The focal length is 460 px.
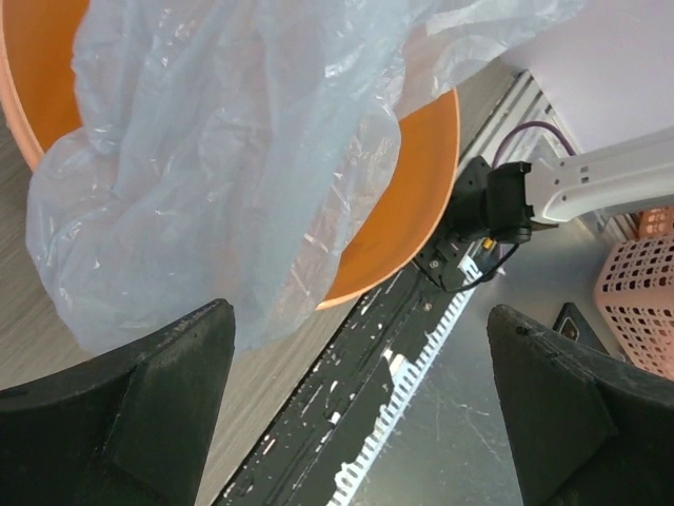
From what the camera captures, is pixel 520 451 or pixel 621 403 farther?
pixel 520 451

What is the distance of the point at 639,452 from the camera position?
2.50 inches

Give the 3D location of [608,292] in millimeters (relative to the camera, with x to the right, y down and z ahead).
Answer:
(449, 65, 719)

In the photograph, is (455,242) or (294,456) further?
(455,242)

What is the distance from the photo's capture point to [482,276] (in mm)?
611

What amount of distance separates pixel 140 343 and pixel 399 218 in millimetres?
212

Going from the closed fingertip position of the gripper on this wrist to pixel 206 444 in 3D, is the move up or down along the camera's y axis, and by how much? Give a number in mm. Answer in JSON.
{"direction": "down", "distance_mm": 33}

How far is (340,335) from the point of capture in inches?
19.97

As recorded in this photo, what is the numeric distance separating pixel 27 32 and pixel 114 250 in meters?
0.113

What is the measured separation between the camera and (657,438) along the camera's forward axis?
0.059 m

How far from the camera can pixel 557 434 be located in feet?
0.300

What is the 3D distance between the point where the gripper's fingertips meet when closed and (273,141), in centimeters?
6.3

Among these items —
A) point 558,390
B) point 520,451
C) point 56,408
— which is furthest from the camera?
point 520,451

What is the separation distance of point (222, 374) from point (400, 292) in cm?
42.8

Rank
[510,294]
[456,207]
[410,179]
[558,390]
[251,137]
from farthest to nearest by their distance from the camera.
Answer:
1. [510,294]
2. [456,207]
3. [410,179]
4. [251,137]
5. [558,390]

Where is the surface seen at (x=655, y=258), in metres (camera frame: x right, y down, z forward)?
(0.506, 0.009, 0.685)

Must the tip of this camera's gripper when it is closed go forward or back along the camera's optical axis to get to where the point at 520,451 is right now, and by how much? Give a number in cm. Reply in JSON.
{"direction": "back", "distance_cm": 3.4}

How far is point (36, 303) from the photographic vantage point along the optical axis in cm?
37.5

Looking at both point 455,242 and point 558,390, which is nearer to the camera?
point 558,390

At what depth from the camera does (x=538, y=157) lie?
71.7cm

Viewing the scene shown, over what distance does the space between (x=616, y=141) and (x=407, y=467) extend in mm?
615

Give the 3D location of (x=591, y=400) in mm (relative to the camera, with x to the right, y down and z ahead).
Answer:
(45, 26, 77)

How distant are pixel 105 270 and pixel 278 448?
1.141ft

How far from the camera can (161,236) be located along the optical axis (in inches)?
6.55

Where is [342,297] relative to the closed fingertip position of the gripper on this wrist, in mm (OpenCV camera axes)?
(-4, 5, 92)

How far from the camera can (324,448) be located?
1.580 ft

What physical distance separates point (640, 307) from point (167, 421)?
2.526 feet
